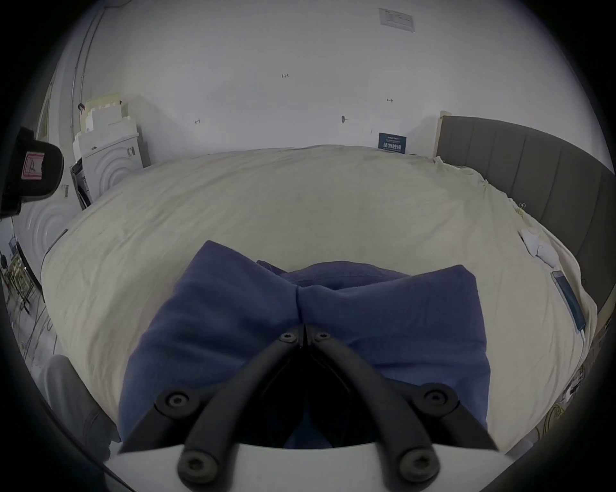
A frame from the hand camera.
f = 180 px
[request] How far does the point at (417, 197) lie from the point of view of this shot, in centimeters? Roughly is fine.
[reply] about 32 centimeters
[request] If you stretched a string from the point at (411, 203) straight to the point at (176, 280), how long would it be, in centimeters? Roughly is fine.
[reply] about 38 centimeters
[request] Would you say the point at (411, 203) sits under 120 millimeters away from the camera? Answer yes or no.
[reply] no
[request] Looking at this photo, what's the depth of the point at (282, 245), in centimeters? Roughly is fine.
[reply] about 21 centimeters
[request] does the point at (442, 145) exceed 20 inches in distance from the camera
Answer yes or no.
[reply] yes
